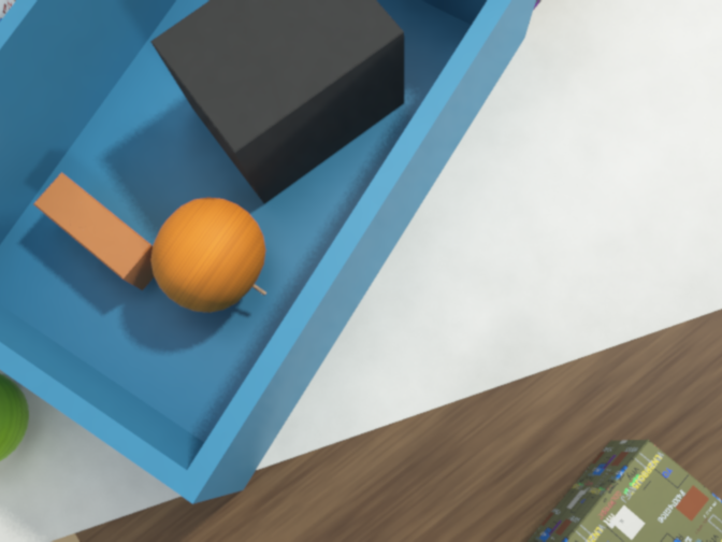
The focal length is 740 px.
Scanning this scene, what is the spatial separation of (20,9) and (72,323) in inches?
8.24

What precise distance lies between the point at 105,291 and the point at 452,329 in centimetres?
24.6

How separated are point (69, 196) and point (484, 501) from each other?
1.121ft

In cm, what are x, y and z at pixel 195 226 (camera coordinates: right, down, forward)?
(-10.2, -2.7, 44.7)

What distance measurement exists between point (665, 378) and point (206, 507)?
1.027 ft

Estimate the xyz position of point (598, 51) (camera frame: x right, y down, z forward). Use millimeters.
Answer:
(174, -160, 543)

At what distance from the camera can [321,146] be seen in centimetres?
50.7

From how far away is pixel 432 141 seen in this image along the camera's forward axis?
434mm

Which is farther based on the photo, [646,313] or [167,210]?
[167,210]

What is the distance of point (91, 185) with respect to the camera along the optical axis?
1.766 ft

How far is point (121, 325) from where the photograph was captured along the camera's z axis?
0.51 m

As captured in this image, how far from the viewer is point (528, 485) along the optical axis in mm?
476

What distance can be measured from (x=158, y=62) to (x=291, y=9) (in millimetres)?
154

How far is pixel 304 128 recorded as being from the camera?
0.47 meters

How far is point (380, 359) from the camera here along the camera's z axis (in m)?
0.50

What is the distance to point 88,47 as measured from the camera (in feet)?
1.66

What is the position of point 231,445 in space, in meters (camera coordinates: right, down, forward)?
(-0.067, 0.090, 0.378)

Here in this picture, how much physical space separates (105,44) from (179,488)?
324 millimetres

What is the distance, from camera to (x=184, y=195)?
53.2 cm
